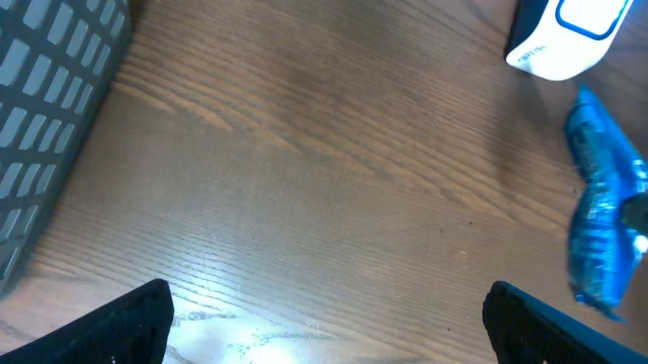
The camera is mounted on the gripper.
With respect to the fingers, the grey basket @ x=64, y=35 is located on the left.
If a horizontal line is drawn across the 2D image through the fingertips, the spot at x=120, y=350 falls below it.
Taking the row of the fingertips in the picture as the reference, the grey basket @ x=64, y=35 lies above it.
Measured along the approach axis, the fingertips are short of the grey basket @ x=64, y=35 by 7 in.
